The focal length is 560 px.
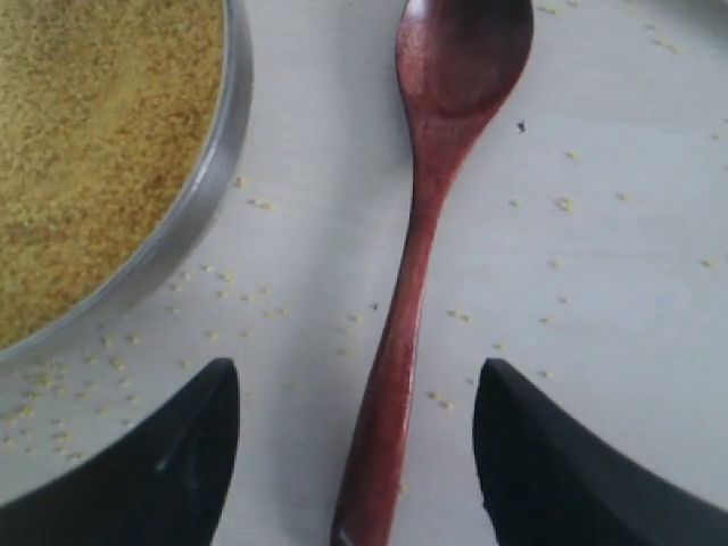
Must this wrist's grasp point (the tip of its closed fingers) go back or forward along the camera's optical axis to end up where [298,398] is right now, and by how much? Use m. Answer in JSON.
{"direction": "forward", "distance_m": 0.046}

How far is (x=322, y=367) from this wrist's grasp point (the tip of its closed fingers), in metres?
0.049

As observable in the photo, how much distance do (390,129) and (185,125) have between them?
2.83 inches

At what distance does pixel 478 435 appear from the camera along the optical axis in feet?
0.374

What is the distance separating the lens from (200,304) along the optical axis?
0.173 metres

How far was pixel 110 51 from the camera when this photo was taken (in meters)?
0.143

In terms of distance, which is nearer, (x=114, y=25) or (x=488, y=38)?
(x=114, y=25)

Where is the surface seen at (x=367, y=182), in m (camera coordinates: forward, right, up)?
(0.176, 0.002, 0.021)

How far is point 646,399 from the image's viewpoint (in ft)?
0.523

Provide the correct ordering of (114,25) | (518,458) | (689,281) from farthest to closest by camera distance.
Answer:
(689,281) > (114,25) > (518,458)

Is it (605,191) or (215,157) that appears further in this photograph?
(605,191)

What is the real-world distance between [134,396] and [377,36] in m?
0.136

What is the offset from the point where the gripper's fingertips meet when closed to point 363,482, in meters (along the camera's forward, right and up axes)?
(0.032, 0.001, -0.031)

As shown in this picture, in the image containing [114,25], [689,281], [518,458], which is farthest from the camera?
[689,281]

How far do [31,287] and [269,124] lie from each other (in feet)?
0.286

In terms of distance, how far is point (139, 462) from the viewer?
3.00 inches

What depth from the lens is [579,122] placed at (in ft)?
0.573

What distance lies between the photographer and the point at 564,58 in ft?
0.585

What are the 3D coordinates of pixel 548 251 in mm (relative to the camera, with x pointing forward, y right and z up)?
(168, 56, -1)

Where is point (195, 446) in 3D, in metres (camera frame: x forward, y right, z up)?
(0.087, -0.026, -0.031)

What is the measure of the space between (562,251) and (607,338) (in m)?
0.028

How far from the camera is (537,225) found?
170 millimetres

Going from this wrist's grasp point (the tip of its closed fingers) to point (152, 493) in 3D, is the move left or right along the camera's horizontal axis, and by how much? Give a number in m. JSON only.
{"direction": "left", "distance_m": 0.025}

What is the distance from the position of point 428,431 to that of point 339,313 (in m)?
0.043

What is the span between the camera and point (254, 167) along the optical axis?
0.180 metres

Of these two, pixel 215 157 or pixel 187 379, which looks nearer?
pixel 215 157

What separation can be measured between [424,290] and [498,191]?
0.038m
